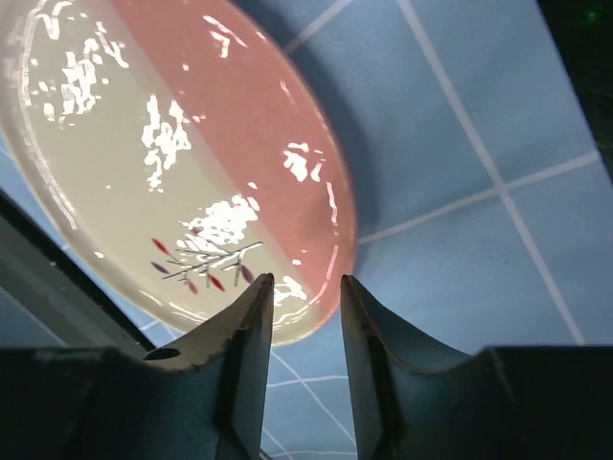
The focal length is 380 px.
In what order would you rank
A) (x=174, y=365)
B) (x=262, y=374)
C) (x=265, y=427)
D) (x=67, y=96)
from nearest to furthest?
(x=174, y=365) → (x=262, y=374) → (x=67, y=96) → (x=265, y=427)

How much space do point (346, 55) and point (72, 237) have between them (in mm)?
223

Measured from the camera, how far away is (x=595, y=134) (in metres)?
0.11

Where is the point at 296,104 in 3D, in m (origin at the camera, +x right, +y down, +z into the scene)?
(-0.005, -0.050, 0.144)

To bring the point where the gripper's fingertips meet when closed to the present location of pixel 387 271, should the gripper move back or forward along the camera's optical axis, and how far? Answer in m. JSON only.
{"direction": "forward", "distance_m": 0.024}

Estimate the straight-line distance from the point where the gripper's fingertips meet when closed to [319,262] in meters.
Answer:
0.04

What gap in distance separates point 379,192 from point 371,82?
0.139ft

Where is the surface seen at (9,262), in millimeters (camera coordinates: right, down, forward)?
(-271, 25, 333)

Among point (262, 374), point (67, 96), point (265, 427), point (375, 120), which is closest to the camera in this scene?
point (262, 374)

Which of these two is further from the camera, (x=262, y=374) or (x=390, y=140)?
(x=390, y=140)

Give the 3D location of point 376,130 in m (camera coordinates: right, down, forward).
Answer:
(0.025, -0.038, 0.139)

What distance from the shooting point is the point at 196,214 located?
0.670 feet

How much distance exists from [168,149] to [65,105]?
0.07 m

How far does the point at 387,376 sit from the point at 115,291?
24.9 centimetres

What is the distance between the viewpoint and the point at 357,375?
10.1 cm

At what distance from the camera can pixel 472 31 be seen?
11.1cm

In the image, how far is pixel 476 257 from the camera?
15.2 centimetres

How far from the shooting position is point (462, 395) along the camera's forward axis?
41 mm

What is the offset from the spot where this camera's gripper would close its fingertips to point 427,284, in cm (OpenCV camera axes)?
(5.4, 0.3, 1.9)

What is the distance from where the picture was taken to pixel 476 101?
0.12 m

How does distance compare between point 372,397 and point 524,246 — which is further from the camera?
point 524,246

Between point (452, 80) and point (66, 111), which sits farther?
point (66, 111)

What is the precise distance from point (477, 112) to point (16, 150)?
0.27m

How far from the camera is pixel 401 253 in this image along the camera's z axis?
16.5cm

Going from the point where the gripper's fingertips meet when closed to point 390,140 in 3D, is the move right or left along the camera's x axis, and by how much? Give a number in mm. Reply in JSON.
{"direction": "right", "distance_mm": 31}

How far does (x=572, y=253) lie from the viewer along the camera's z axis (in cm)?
13.6

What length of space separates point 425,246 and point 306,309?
78 mm
